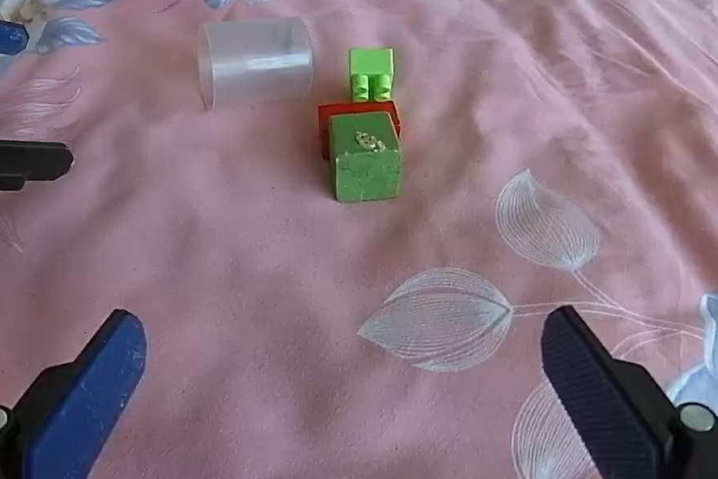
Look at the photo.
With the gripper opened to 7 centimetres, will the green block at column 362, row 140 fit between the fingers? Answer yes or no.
Yes.
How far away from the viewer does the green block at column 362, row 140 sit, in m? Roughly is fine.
It's about 0.22 metres away.
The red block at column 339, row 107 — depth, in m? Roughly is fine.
Maybe 0.25 metres.
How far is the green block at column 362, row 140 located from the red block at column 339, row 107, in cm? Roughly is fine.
Looks like 4 centimetres.
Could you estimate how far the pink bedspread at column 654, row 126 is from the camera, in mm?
265 millimetres, roughly.
